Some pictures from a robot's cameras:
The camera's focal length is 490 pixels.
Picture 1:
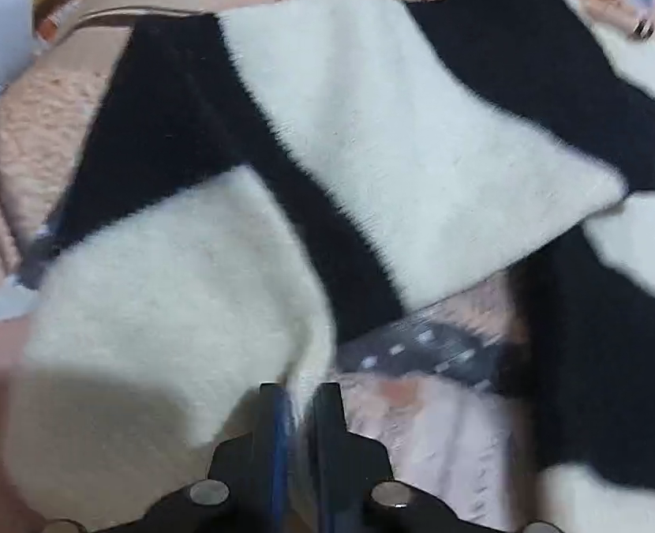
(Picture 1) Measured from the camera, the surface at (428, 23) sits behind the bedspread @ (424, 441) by 6.5 centimetres.
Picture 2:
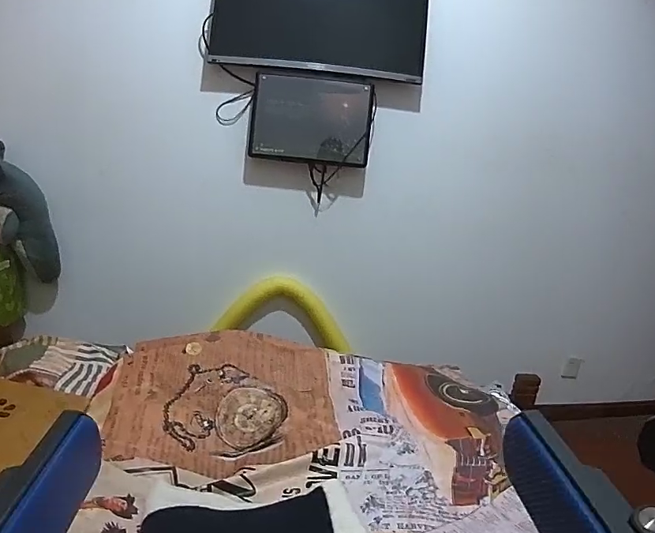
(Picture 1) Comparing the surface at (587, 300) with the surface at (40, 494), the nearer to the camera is the surface at (40, 494).
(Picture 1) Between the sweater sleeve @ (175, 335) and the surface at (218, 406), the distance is 2.0 centimetres.
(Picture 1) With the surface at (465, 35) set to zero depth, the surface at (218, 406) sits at -8.7 centimetres.
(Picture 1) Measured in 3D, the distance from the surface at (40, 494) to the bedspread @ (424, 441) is 10.6 centimetres.
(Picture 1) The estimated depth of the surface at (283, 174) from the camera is 13.7 centimetres.
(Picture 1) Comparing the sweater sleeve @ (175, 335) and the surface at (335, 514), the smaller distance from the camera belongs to the surface at (335, 514).
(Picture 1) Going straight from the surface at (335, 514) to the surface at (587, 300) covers 13.2 centimetres.
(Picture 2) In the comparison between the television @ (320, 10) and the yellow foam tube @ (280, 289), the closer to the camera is the television.
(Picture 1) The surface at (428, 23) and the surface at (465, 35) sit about 1.8 centimetres from each other.
